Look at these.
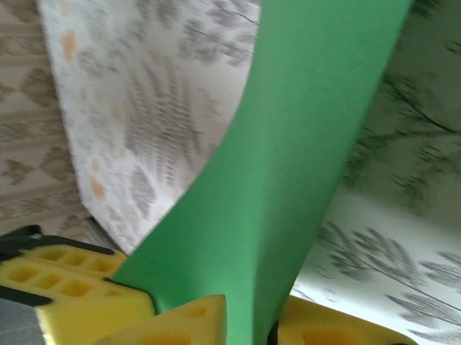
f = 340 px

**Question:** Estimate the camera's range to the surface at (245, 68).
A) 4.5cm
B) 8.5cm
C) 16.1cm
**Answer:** C

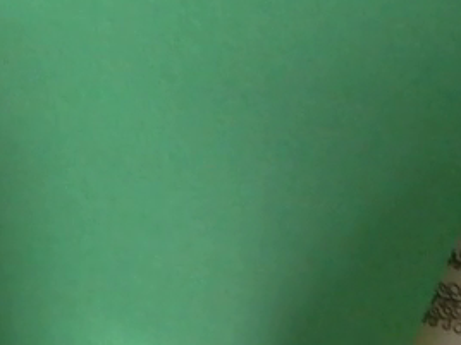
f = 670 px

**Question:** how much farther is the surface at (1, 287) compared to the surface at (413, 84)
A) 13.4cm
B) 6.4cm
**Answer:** B

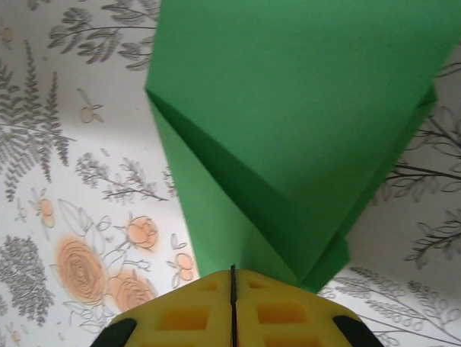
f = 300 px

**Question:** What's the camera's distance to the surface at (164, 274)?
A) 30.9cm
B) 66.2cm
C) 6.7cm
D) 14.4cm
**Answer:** D

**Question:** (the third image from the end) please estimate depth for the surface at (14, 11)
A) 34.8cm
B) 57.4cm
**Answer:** B

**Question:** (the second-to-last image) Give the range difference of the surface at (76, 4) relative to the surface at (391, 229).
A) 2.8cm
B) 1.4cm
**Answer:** A

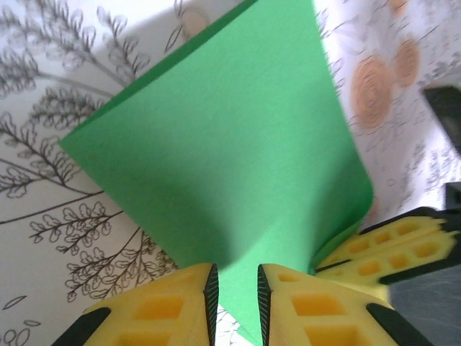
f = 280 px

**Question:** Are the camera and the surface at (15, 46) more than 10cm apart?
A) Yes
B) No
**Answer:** B

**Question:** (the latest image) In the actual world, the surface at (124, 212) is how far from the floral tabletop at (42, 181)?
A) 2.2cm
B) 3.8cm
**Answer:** A

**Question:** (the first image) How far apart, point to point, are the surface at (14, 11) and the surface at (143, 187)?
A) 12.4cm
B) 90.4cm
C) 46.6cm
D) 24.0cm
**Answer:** C

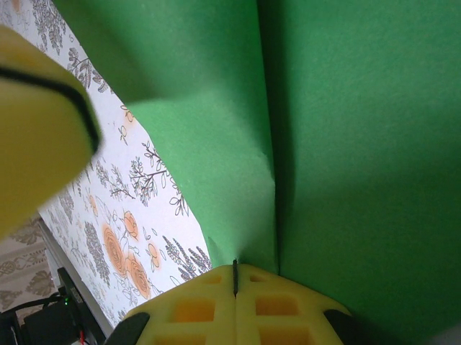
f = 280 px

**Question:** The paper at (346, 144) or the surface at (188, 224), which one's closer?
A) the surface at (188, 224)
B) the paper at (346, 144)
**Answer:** B

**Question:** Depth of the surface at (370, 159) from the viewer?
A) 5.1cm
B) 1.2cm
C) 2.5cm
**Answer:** A

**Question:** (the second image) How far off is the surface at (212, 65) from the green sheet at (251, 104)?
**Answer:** 0.9cm

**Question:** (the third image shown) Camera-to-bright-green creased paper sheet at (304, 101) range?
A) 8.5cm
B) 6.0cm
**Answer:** A

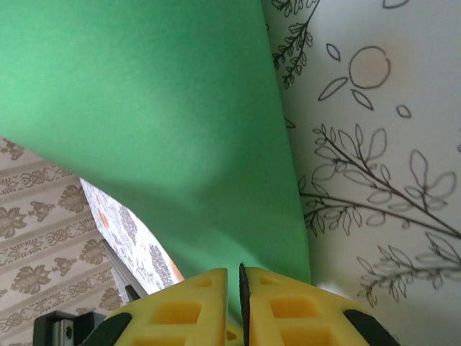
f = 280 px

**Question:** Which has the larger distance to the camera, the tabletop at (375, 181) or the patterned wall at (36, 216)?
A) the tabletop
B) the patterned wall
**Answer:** B

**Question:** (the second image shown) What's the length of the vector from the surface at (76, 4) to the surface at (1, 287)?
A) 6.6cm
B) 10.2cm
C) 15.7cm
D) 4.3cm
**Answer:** A

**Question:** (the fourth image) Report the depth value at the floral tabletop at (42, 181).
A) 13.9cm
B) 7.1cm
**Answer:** B

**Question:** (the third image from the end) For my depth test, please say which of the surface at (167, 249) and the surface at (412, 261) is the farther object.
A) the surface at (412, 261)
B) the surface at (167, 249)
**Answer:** A

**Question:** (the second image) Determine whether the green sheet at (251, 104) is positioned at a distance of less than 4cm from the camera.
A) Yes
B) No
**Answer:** B

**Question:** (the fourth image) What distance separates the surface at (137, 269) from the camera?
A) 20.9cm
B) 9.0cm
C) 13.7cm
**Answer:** B

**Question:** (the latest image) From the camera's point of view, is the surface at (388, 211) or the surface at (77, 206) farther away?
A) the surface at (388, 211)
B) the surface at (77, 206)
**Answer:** B

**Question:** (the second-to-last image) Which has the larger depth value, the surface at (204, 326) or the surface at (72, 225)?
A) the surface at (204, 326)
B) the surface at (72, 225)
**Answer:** B

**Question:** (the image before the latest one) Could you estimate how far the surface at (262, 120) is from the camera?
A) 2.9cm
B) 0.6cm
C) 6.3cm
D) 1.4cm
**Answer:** C

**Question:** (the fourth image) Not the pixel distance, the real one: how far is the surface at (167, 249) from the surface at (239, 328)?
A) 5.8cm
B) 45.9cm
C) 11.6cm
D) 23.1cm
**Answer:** A

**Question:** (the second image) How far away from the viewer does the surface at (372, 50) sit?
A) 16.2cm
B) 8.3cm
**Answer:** B

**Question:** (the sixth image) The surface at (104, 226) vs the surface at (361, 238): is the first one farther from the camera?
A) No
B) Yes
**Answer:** B

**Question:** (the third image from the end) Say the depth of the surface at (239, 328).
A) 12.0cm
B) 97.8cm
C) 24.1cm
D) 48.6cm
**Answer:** A

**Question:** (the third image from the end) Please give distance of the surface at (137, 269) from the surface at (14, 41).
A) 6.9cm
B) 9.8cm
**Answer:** A

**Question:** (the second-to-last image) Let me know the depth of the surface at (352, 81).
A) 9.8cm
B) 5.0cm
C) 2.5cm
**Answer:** B

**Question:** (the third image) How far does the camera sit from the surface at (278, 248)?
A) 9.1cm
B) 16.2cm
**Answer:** A

